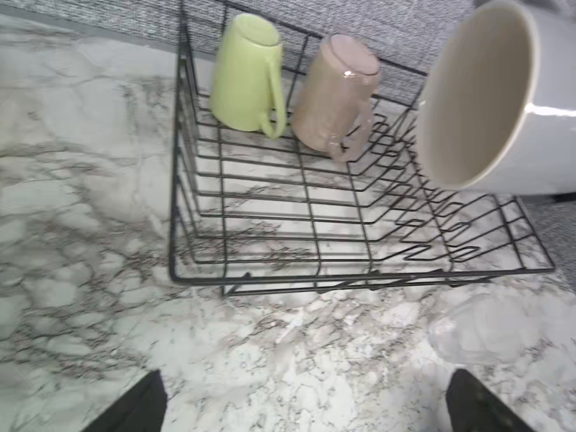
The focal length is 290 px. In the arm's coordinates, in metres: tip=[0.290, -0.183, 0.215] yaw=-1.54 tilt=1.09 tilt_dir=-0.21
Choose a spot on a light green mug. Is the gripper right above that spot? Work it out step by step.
Light green mug: pixel (246, 92)
Where the gripper would land: (205, 406)
Offset right in the image ≈ -0.014 m (measured in the arm's xy plane; from this camera angle, the point appears right of the landing spot)
Offset up in the image ≈ 0.294 m
Image right, in the arm's axes = (cos(yaw), sin(yaw)) = (cos(-1.54), sin(-1.54)) = (0.031, -1.000)
Image up, in the arm's axes = (-sin(yaw), cos(yaw)) = (1.000, 0.031)
Move = offset right * image right + offset up * image up = -0.014 * (0.031, -1.000) + 0.294 * (1.000, 0.031) = (0.294, 0.023) m
New position = tip + move = (0.290, -0.183) + (0.294, 0.023) = (0.584, -0.160) m
Length of the move = sqrt(0.294^2 + 0.023^2) = 0.295 m
Lined up (within 0.02 m)? 0.295 >= 0.02, so no
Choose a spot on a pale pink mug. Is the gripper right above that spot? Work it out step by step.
Pale pink mug: pixel (342, 76)
Where the gripper would land: (205, 406)
Offset right in the image ≈ 0.083 m
Offset up in the image ≈ 0.305 m
Image right, in the arm's axes = (cos(yaw), sin(yaw)) = (cos(-1.54), sin(-1.54)) = (0.031, -1.000)
Image up, in the arm's axes = (-sin(yaw), cos(yaw)) = (1.000, 0.031)
Move = offset right * image right + offset up * image up = 0.083 * (0.031, -1.000) + 0.305 * (1.000, 0.031) = (0.308, -0.074) m
New position = tip + move = (0.290, -0.183) + (0.308, -0.074) = (0.598, -0.257) m
Length of the move = sqrt(0.308^2 + (-0.074)^2) = 0.317 m
Lined up (within 0.02 m)? 0.317 >= 0.02, so no
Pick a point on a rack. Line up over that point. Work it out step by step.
Rack: pixel (284, 220)
Where the gripper would land: (205, 406)
Offset right in the image ≈ 0.066 m
Offset up in the image ≈ 0.189 m
Image right, in the arm's axes = (cos(yaw), sin(yaw)) = (cos(-1.54), sin(-1.54)) = (0.031, -1.000)
Image up, in the arm's axes = (-sin(yaw), cos(yaw)) = (1.000, 0.031)
Move = offset right * image right + offset up * image up = 0.066 * (0.031, -1.000) + 0.189 * (1.000, 0.031) = (0.191, -0.060) m
New position = tip + move = (0.290, -0.183) + (0.191, -0.060) = (0.481, -0.243) m
Length of the move = sqrt(0.191^2 + (-0.060)^2) = 0.200 m
Lined up before the move (within 0.02 m)? 0.200 >= 0.02, so no
